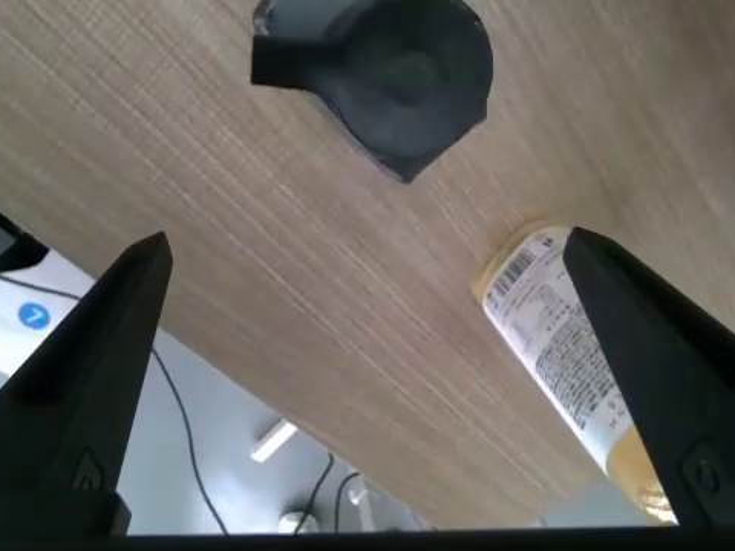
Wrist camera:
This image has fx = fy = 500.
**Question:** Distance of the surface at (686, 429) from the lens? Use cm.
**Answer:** 8.8cm

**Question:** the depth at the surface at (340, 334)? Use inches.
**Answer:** 11.0in

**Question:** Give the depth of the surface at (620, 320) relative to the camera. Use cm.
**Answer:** 10.6cm

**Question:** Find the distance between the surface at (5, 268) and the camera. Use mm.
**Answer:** 798mm

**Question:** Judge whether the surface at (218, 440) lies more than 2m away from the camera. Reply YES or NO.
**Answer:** NO

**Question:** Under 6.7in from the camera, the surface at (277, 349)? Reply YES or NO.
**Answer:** NO

